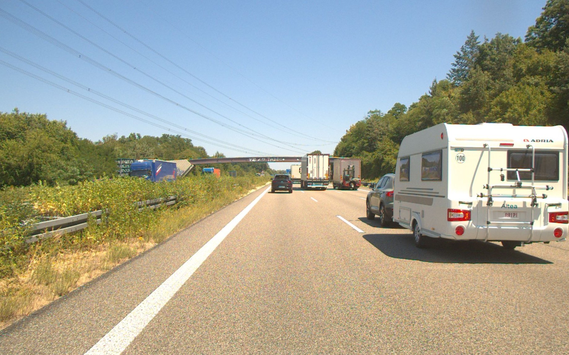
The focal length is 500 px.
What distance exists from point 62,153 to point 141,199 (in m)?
61.9

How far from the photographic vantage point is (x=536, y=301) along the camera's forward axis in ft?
20.4

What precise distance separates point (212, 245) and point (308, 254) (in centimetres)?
241

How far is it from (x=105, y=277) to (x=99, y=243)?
212 centimetres

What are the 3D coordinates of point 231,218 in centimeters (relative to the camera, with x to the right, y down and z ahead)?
(-189, 141, 1794)

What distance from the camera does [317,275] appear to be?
7780 mm

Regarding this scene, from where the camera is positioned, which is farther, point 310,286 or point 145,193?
point 145,193

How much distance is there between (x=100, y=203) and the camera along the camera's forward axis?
1138 centimetres

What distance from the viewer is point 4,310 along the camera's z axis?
5.31 m

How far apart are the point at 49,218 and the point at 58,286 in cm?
383

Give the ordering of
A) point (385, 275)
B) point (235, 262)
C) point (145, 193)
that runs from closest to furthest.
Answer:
point (385, 275), point (235, 262), point (145, 193)

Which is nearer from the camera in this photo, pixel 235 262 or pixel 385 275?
pixel 385 275

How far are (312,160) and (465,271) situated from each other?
4774cm

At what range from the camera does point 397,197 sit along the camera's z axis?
14.3 meters

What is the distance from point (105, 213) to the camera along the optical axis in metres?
11.5

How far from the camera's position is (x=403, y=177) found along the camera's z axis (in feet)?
48.2

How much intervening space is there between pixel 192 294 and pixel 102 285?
1.39 meters

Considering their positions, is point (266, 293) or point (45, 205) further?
point (45, 205)

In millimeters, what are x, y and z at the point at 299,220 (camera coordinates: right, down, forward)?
(509, 1437, 17609)

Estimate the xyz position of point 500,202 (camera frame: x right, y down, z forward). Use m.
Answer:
(3.43, 0.37, 7.92)

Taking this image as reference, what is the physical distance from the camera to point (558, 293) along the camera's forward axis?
6736mm

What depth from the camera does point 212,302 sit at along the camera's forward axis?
241 inches

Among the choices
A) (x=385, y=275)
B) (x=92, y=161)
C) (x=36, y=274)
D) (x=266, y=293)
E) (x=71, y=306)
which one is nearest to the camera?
(x=71, y=306)
